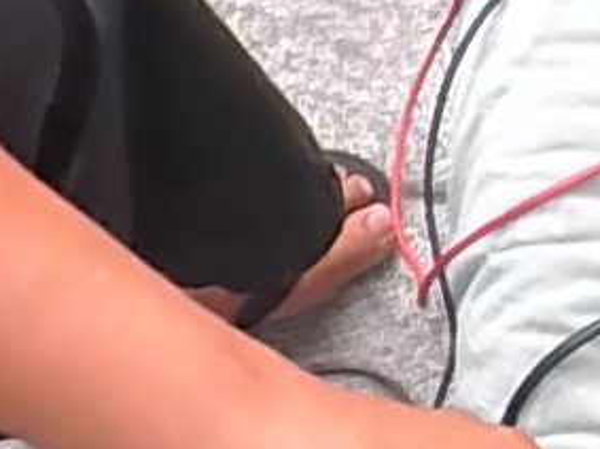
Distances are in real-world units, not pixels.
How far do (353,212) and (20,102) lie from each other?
46.5 centimetres

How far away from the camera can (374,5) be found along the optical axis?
2.973 feet

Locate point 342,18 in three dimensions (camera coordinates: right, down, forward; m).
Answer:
(0.030, -0.144, 0.908)

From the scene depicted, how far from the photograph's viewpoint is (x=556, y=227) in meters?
0.442

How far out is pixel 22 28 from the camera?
37.3cm

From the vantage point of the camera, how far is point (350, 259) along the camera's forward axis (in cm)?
82.9

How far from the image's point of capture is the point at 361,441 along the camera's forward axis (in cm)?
31.7

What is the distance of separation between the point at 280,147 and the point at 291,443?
0.298 m

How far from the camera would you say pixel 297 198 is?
0.637 metres

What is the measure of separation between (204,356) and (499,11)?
226 mm

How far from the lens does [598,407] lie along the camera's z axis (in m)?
0.418

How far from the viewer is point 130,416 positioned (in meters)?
0.317

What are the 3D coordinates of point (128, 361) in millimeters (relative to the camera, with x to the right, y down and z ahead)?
(-42, 33, 316)

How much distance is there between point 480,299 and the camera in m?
0.455

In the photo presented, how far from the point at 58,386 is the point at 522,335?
0.594 ft

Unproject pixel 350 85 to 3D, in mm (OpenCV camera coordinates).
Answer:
(35, -94, 885)

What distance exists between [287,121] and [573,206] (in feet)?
0.591

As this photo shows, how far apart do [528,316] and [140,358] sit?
16.9 cm
